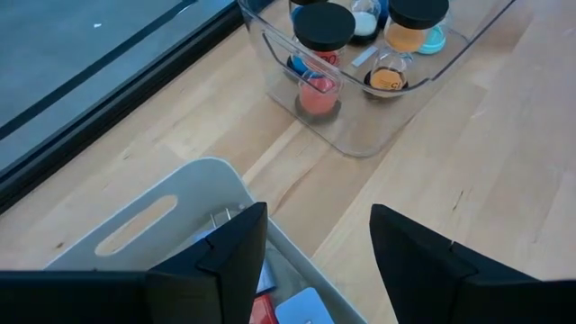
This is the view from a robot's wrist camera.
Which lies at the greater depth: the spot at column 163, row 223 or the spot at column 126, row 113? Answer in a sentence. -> It would be the spot at column 126, row 113.
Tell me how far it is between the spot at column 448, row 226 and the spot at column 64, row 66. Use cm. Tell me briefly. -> Roughly 191.8 centimetres.
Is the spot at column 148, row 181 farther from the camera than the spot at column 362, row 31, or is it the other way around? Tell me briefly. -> The spot at column 362, row 31.
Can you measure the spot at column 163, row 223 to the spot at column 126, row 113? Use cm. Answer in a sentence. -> My estimate is 16.0 centimetres.
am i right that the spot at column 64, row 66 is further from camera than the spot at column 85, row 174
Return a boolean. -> true
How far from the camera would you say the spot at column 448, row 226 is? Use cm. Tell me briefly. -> About 24.7 centimetres from the camera.
